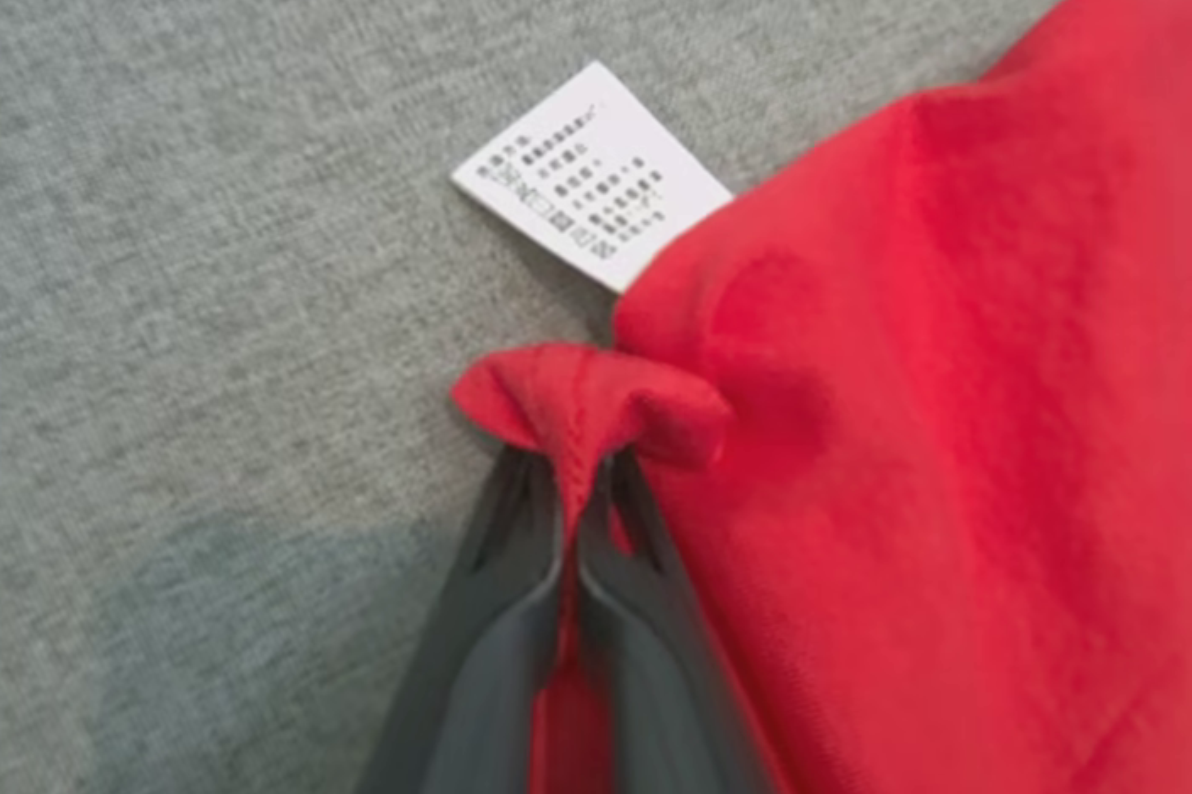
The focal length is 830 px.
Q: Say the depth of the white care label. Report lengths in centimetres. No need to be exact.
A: 10 cm
